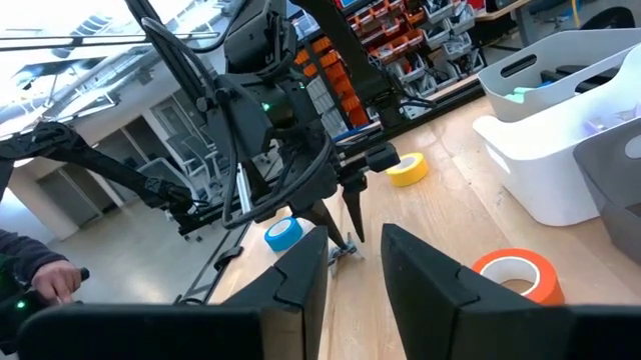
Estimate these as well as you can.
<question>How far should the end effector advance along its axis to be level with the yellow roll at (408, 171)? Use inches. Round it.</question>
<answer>14in</answer>
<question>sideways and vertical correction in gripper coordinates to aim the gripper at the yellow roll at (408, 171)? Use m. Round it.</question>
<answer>right: 0.12m; down: 0.10m</answer>
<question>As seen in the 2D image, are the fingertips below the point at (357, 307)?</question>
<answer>no</answer>
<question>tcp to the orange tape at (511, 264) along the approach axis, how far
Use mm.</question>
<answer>125mm</answer>
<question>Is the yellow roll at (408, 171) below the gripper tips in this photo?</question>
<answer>no</answer>
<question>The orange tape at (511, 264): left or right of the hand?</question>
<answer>right</answer>
